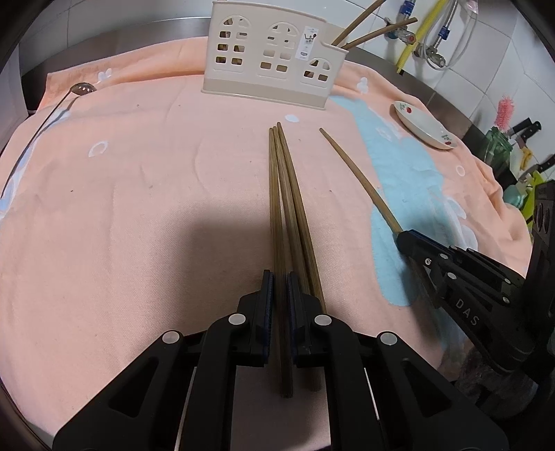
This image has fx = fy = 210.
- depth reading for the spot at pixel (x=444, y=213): 8.8 inches.
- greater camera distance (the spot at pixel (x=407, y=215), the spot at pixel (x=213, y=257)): The spot at pixel (x=407, y=215).
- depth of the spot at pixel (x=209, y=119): 8.3 inches.
